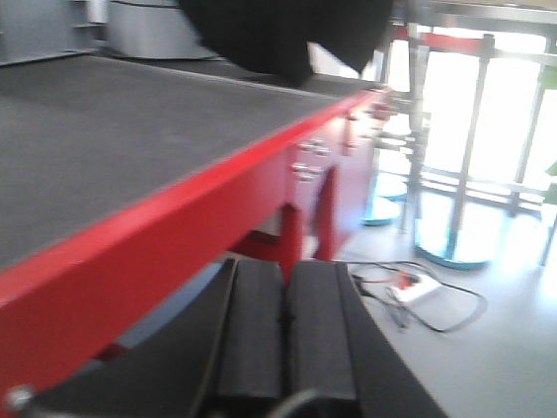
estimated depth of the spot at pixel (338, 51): 1143 millimeters
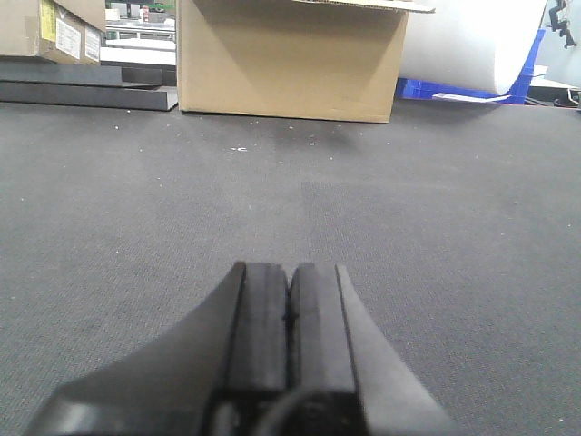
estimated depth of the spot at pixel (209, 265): 393 millimeters
